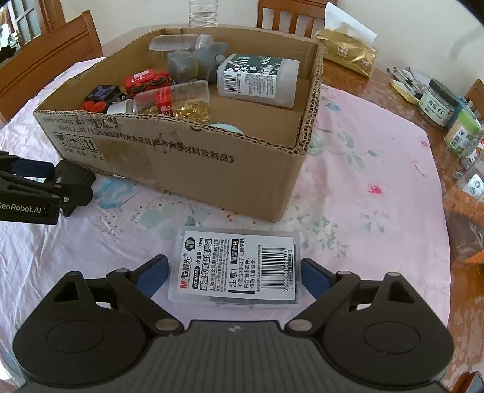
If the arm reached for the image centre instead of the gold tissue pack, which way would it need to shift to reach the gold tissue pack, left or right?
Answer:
Right.
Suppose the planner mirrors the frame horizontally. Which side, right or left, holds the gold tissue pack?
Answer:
Left.
